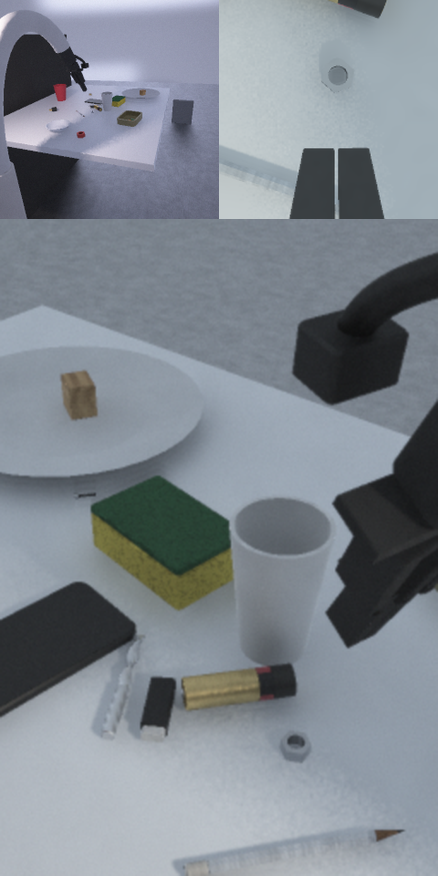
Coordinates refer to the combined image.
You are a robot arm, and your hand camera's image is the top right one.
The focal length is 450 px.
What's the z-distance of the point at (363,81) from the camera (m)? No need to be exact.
0.25 metres.
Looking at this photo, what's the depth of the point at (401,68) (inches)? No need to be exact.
10 inches.
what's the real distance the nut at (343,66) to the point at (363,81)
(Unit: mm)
16 millimetres.
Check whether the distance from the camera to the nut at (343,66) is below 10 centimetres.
No.
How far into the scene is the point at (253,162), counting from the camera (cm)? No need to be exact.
25 centimetres.
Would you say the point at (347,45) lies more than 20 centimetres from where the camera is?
Yes.
